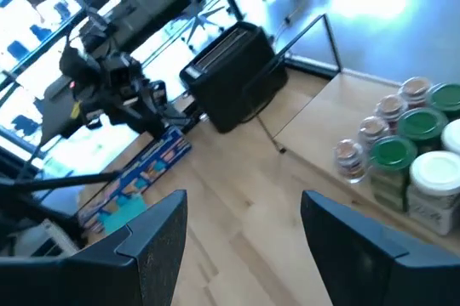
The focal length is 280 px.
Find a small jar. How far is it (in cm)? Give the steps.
Position in the image: (347, 150)
Edge pixels: (345, 139), (354, 182)
Apparent size = √((354 − 345)² + (182 − 139)²) = 44 px
Actual size ≈ 6.6 cm
Distance from the camera = focal length × actual size / apparent size = 280 × 6.6 / 44 = 42.0 cm
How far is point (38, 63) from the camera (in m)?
2.965
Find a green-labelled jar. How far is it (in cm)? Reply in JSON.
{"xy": [451, 97], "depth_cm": 29.9}
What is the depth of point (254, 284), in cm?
44.7
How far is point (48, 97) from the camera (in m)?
1.290
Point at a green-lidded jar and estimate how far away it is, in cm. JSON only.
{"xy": [393, 153], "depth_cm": 29.7}
